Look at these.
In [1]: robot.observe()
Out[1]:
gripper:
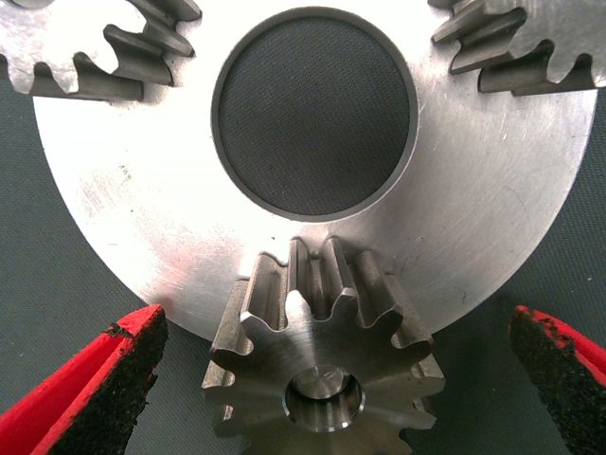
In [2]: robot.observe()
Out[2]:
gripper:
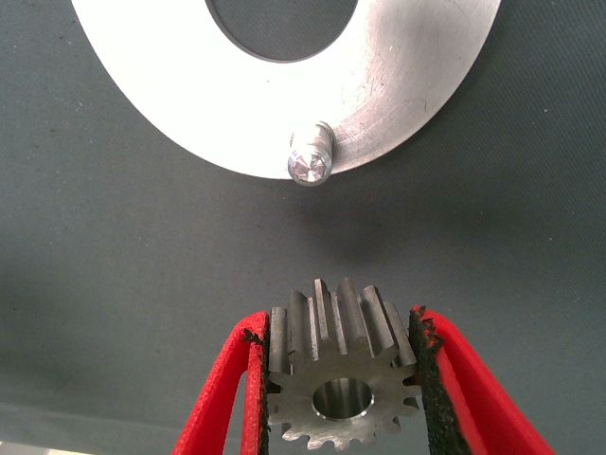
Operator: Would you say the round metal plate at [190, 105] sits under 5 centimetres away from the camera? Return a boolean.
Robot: False
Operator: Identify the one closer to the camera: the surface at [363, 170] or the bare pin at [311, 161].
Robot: The bare pin at [311, 161]
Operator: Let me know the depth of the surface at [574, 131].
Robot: Roughly 12.7 centimetres
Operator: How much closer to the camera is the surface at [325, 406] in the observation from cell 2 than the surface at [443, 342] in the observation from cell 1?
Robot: 2.3 centimetres
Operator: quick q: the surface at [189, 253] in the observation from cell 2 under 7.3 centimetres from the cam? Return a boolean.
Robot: False
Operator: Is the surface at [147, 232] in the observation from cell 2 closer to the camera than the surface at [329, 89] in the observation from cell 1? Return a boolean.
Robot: False
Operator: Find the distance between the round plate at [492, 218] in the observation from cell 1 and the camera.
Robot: Roughly 9.6 centimetres
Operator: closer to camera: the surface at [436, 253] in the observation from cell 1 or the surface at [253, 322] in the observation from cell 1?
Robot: The surface at [253, 322] in the observation from cell 1
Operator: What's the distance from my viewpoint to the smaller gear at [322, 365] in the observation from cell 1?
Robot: Roughly 7.6 centimetres
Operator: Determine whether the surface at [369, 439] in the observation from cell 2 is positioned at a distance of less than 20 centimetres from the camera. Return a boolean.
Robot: True
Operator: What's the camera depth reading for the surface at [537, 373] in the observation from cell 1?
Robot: Roughly 8.7 centimetres
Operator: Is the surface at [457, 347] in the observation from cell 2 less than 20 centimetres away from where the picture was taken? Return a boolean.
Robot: True
